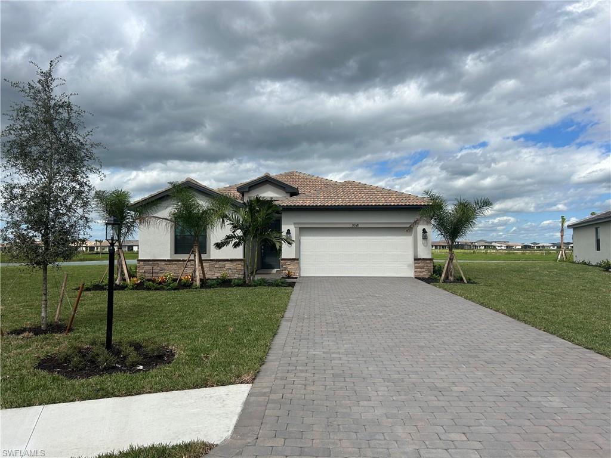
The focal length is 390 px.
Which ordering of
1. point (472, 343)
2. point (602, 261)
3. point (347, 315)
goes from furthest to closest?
1. point (602, 261)
2. point (347, 315)
3. point (472, 343)

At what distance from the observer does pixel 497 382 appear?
5160 millimetres

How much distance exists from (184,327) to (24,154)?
4.64m

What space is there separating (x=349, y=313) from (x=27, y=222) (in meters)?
7.27

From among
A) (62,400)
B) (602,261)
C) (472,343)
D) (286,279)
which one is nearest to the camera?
(62,400)

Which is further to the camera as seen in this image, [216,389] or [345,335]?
[345,335]

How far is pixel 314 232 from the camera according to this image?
18.9 meters

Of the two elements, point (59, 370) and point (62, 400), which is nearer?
point (62, 400)

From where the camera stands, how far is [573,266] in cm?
2662

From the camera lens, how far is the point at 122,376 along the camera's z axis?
5363mm

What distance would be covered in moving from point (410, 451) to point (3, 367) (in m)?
5.92

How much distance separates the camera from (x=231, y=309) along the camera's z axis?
1048 cm

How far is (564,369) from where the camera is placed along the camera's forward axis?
18.6ft

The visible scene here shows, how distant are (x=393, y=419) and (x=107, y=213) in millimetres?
14737

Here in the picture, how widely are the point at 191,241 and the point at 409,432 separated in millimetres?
16794

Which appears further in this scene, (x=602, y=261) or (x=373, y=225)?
(x=602, y=261)

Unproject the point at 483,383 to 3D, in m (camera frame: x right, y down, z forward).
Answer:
(2.35, 2.04, 5.13)

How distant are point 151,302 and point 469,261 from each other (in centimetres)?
3100

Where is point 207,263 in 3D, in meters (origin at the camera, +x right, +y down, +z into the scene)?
(-4.80, 1.71, 18.97)

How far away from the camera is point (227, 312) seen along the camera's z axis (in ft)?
32.7

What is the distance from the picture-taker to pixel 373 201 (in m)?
18.6

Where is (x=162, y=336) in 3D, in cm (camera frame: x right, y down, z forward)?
(-277, 209, 753)

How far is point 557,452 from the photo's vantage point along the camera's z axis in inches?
137
